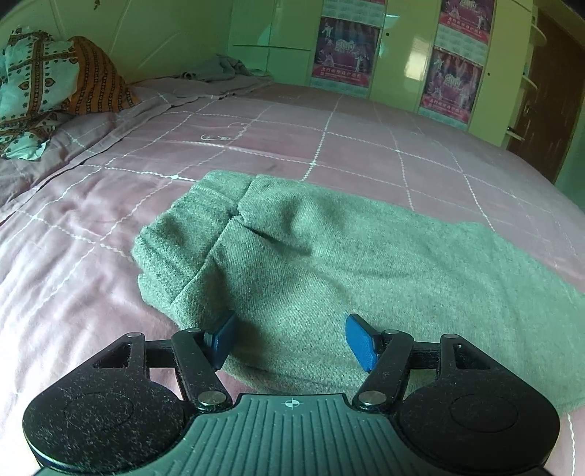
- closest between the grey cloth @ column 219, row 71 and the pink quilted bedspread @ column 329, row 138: pink quilted bedspread
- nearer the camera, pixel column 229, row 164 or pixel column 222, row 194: pixel column 222, row 194
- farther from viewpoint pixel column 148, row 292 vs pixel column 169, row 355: pixel column 148, row 292
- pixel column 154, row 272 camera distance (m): 0.15
